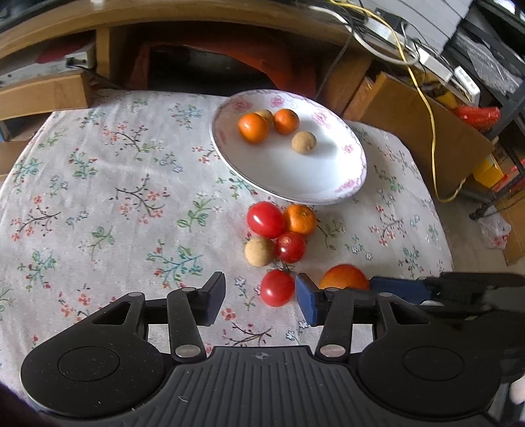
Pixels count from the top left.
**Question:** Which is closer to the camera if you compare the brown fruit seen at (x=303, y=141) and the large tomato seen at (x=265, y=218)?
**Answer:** The large tomato.

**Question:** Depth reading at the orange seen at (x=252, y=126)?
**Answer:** 26 centimeters.

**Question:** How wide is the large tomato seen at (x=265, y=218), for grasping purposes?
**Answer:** 4 centimeters.

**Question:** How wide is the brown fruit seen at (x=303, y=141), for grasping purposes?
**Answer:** 3 centimeters.

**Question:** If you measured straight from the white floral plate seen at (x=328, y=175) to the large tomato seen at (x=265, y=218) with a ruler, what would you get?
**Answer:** 11 centimeters.

